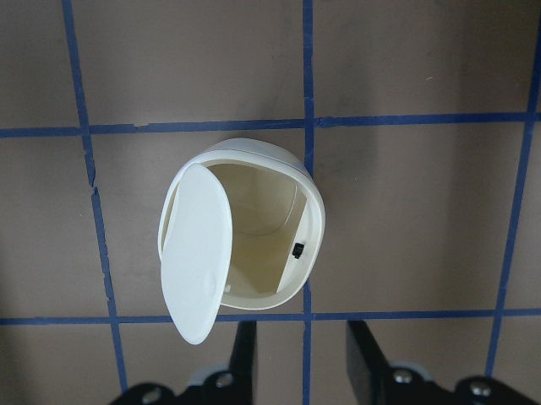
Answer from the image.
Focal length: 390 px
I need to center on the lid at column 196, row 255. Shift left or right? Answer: left
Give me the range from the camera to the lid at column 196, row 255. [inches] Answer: 10.2
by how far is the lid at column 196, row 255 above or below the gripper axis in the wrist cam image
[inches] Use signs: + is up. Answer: 0.6
